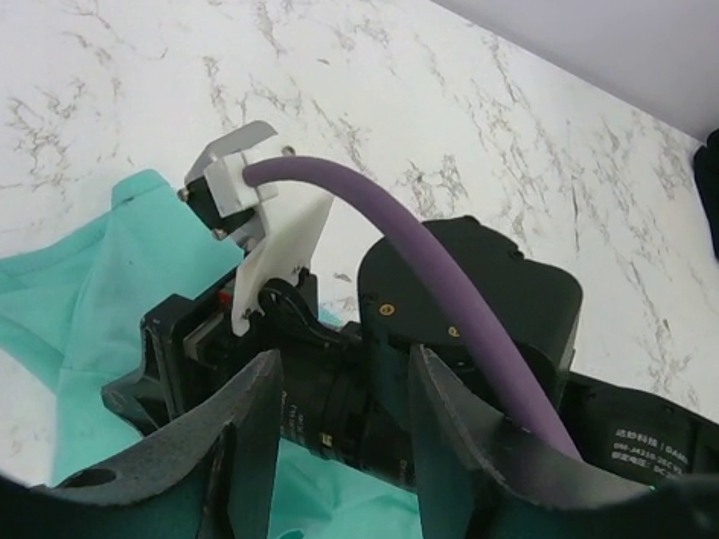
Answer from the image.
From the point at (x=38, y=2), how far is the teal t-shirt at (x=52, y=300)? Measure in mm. 256
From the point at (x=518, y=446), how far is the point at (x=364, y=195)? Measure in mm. 86
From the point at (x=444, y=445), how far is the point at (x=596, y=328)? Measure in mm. 518
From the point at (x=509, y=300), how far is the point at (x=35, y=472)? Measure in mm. 288
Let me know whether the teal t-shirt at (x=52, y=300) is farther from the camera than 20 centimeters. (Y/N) Y
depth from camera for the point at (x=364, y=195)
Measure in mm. 155
